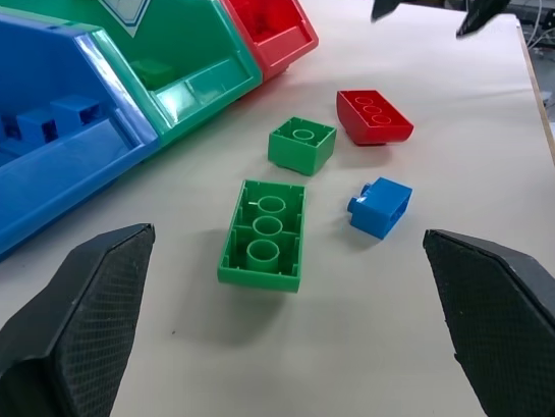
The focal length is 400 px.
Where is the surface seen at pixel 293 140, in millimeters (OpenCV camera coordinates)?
(9, -40, 238)

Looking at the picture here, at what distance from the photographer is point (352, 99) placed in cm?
30.1

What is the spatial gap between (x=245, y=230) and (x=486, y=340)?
0.108 meters

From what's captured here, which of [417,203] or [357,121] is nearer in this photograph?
[417,203]

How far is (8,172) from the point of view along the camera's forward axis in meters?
0.155

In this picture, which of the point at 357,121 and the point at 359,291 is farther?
the point at 357,121

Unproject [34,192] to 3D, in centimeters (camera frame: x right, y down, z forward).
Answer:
(-10.0, -0.7, 16.0)

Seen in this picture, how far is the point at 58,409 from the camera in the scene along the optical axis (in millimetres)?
58

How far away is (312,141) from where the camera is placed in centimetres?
24.7

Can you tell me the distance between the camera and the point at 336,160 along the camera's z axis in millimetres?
265

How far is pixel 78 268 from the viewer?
70 millimetres

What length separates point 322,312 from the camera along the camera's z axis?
165mm

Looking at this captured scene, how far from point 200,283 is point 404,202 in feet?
0.367

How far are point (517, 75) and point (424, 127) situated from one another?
20.0cm

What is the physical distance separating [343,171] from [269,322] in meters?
0.126

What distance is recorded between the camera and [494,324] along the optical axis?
75 millimetres

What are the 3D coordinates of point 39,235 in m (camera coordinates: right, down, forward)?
(-0.116, 0.013, 0.190)

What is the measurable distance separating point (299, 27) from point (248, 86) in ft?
0.410

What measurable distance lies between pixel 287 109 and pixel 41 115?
0.580ft

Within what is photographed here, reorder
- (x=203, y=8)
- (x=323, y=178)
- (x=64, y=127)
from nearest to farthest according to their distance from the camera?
(x=64, y=127) → (x=323, y=178) → (x=203, y=8)

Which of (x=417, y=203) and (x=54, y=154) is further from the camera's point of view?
(x=417, y=203)

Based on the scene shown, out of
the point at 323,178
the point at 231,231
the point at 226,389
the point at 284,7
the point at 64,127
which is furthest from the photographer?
the point at 284,7

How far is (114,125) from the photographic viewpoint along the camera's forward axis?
0.198 m
